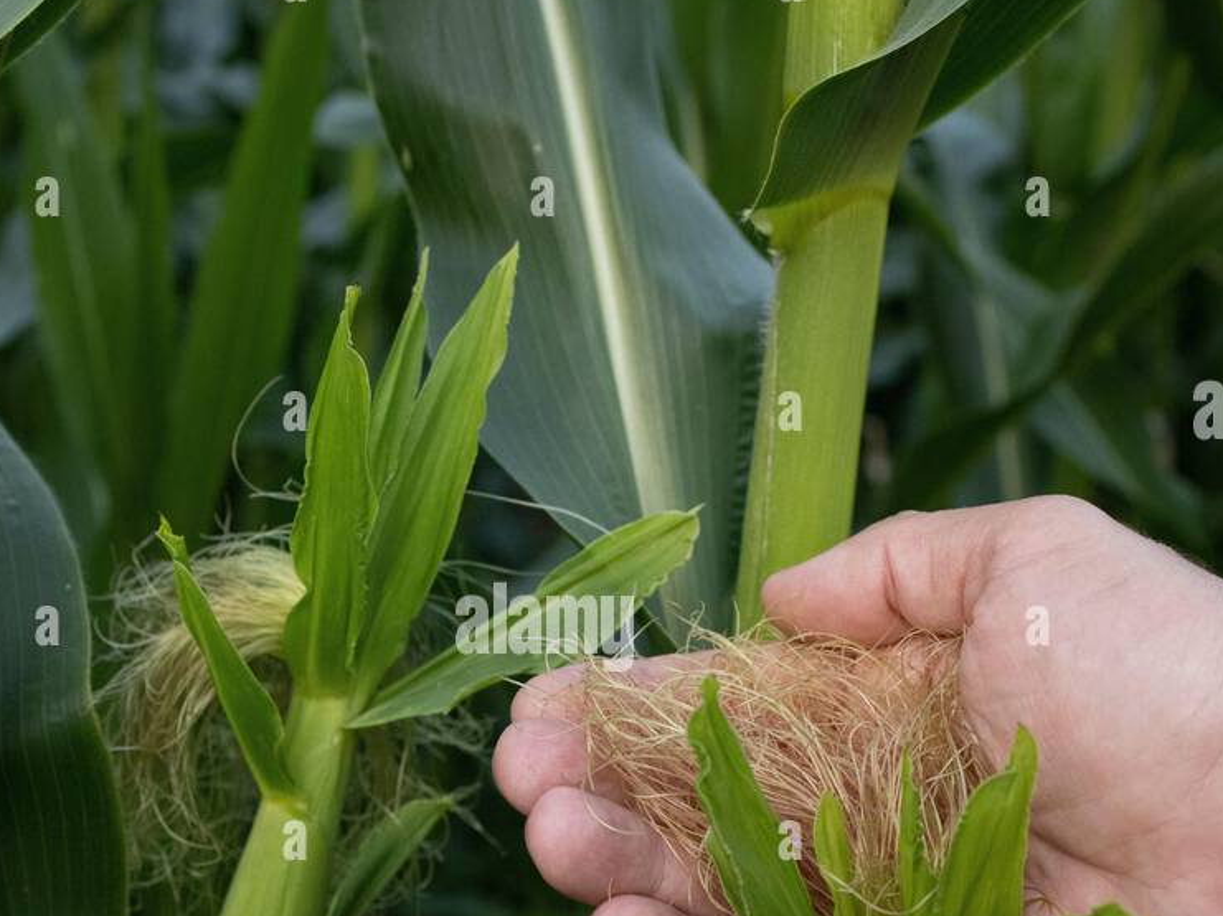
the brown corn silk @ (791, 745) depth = 21 inches.
